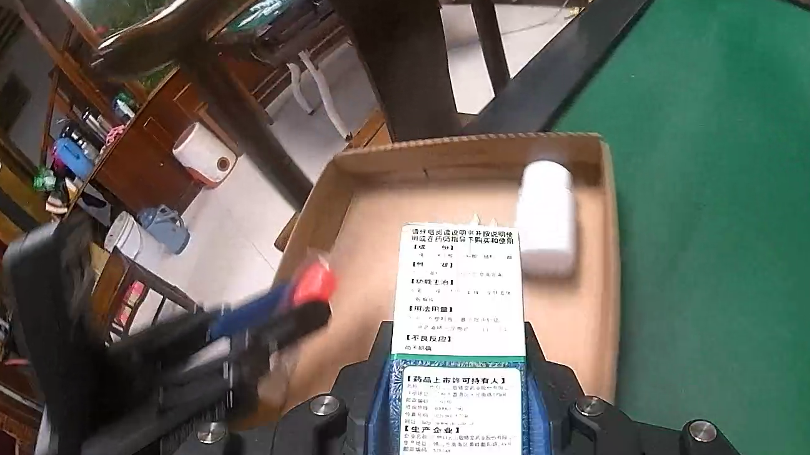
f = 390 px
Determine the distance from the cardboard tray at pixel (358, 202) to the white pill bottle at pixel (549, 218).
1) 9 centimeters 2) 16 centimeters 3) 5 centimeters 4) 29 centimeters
2
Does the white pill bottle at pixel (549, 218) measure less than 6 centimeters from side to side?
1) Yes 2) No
1
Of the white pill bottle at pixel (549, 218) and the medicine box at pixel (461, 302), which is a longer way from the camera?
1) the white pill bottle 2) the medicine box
1
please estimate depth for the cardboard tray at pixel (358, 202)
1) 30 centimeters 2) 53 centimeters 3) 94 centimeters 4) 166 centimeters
1
